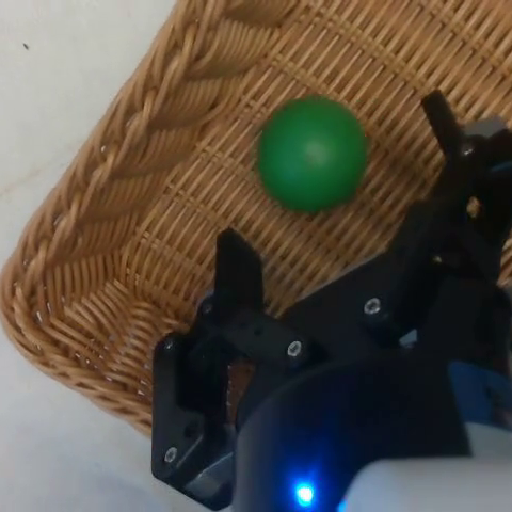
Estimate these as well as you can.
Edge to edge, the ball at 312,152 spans 4.5 centimetres.
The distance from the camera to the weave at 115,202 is 27.2 centimetres.
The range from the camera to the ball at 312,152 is 25.1 centimetres.
